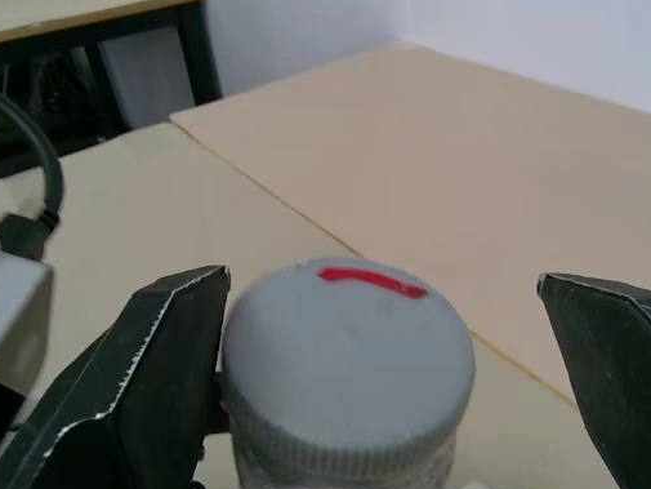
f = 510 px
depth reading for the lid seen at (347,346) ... 9 centimeters
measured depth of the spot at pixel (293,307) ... 10 centimeters
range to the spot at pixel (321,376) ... 8 centimeters
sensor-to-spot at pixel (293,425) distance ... 8 centimeters
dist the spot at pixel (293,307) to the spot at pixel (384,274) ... 2 centimeters
